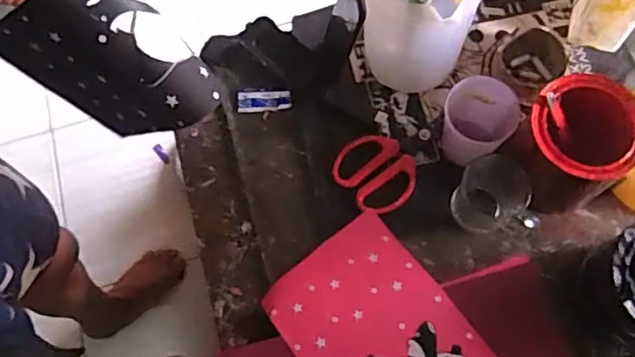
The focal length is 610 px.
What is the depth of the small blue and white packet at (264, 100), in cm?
76.6
